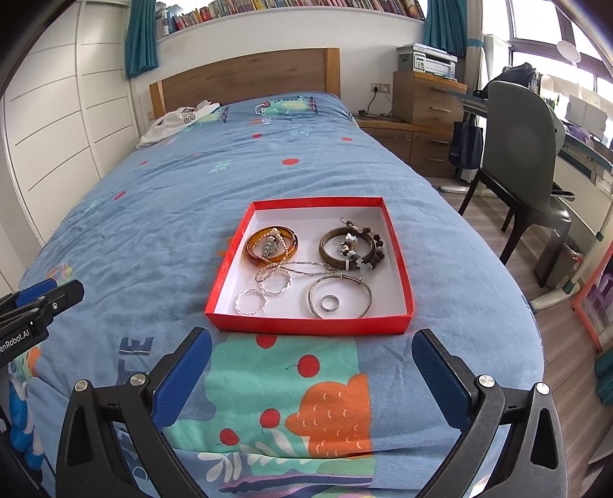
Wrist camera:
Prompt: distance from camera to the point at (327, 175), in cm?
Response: 47.6

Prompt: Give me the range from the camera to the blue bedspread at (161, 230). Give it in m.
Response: 0.367

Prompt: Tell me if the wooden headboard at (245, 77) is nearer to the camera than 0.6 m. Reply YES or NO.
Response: NO

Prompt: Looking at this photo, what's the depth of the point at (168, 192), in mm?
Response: 486

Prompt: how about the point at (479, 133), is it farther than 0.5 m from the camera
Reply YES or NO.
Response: YES

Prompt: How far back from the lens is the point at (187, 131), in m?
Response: 1.133

